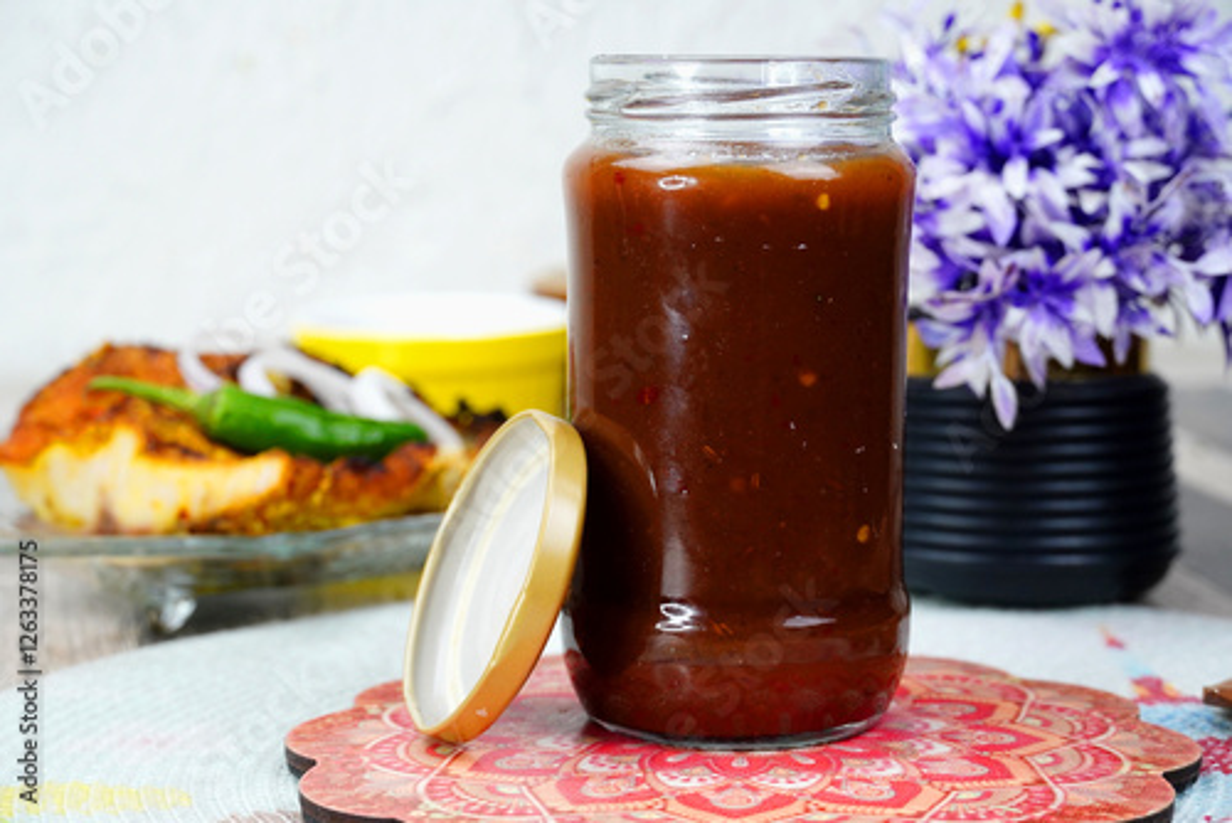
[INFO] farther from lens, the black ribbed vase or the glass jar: the black ribbed vase
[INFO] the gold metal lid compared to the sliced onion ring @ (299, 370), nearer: the gold metal lid
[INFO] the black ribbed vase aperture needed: 7 centimeters
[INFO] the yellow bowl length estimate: 8 centimeters
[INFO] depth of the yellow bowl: 75 centimeters
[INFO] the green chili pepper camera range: 68 centimeters
